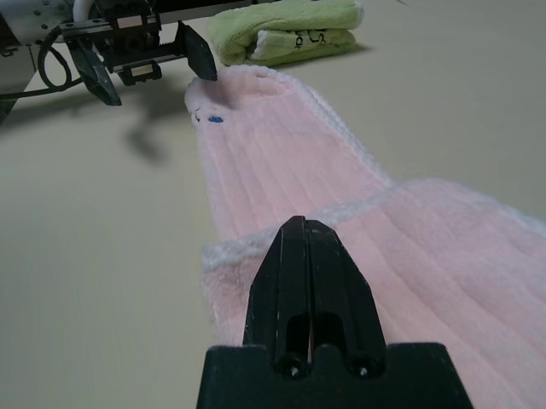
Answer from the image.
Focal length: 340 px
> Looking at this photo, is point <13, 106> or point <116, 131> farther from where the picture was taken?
The more distant is point <13, 106>.
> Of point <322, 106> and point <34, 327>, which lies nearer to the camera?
Looks like point <34, 327>.
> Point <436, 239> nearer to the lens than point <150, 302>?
Yep.
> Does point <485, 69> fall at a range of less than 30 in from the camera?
Yep.
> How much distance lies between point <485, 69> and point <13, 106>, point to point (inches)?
I get 20.6 in.
